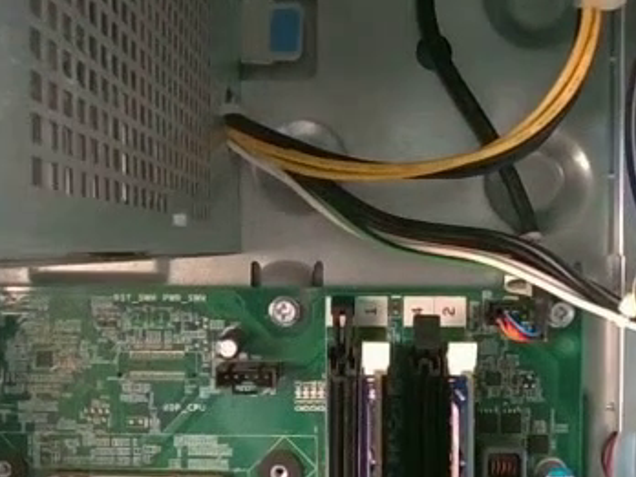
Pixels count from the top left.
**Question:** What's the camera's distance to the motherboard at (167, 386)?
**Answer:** I'd estimate 0.193 meters.

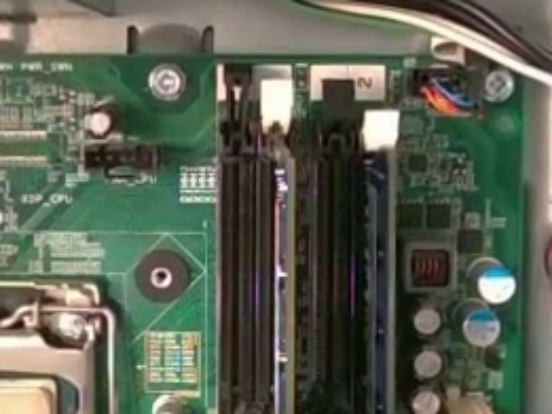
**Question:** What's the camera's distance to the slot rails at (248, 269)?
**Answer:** I'd estimate 0.175 meters.

